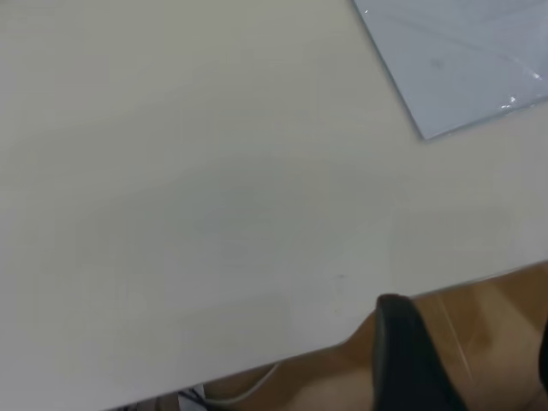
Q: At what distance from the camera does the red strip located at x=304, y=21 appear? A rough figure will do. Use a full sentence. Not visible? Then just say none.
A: none
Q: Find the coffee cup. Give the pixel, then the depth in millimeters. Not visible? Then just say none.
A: none
